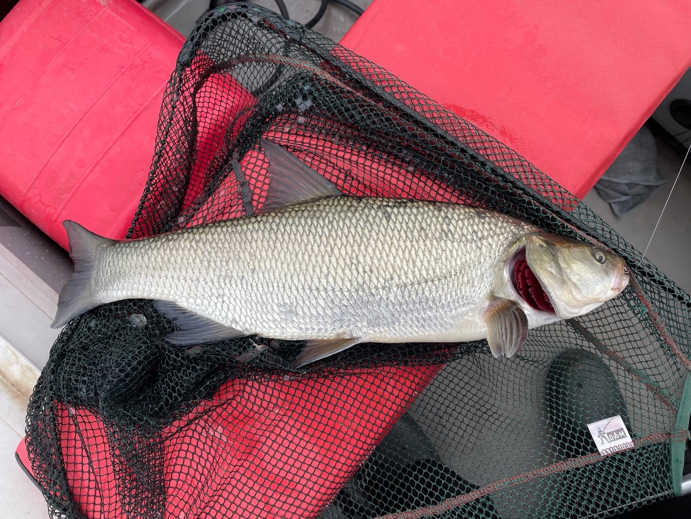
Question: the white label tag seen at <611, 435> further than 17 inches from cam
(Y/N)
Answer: Y

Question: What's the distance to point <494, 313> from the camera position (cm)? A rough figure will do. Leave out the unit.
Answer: 61

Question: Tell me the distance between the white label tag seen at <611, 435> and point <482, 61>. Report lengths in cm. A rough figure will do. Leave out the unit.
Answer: 50

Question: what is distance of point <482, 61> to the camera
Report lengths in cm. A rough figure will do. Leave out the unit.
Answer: 70

